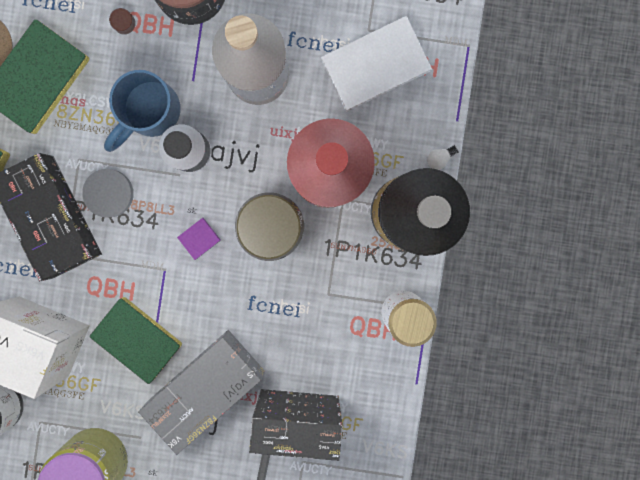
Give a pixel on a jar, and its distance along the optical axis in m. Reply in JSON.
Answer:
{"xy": [269, 226], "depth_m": 1.205}

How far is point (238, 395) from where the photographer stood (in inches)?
48.79

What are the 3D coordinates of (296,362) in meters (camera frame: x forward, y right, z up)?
(1.320, -0.029, -0.149)

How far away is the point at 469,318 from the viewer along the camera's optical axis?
2.129 meters

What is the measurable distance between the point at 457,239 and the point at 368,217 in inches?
9.89

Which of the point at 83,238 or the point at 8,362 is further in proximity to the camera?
the point at 83,238

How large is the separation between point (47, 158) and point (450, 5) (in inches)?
20.26

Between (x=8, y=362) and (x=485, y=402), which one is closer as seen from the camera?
(x=8, y=362)

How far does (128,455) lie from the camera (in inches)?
52.05

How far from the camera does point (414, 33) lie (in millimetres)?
1290

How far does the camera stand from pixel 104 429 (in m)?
1.315

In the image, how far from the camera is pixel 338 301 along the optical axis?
4.326ft

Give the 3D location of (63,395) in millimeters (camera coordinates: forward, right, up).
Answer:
(1320, -312, -189)

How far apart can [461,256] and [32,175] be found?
1.077 metres

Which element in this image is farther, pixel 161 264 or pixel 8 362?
pixel 161 264

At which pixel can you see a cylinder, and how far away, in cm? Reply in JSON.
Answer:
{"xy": [122, 21], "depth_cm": 128.3}

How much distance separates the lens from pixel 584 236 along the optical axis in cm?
212.6

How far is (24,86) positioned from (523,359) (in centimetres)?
120.7

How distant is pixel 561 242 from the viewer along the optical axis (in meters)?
2.126
